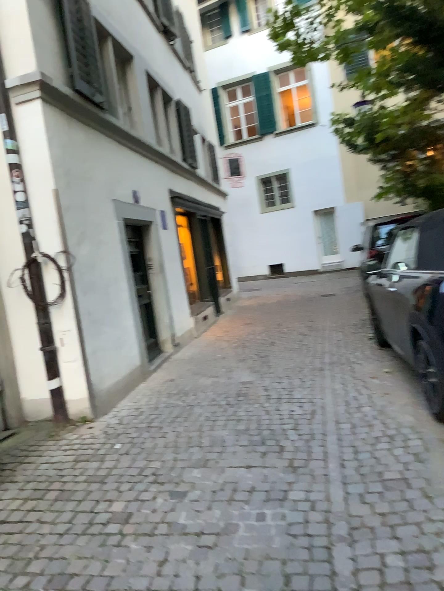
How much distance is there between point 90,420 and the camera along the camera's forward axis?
4309 mm

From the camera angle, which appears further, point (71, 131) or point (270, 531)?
point (71, 131)

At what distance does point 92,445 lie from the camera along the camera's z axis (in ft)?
12.1

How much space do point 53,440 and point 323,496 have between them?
229 centimetres

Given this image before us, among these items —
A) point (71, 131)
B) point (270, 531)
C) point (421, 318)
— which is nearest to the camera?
point (270, 531)

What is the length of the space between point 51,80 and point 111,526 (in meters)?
3.57

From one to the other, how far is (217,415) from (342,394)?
107 cm

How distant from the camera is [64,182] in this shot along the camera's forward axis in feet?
14.2

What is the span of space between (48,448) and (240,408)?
1550 mm

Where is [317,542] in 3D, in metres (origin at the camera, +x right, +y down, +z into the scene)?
(0.43, 1.13, 2.20)

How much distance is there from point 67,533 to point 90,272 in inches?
99.1

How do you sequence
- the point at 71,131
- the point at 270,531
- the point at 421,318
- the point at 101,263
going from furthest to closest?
the point at 101,263 → the point at 71,131 → the point at 421,318 → the point at 270,531

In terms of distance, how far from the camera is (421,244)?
3.70 m

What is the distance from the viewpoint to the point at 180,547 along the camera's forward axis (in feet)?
7.51

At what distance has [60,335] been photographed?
4.28 m

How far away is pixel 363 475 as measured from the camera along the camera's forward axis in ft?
8.97

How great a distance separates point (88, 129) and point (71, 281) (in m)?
1.63

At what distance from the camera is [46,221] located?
13.8 ft

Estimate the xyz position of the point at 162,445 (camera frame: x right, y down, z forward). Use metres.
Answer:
(-0.42, 1.13, 3.55)

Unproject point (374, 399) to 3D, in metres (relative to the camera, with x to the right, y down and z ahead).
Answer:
(1.22, 0.88, 3.93)

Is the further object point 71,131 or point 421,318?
point 71,131

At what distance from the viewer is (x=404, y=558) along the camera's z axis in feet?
6.59
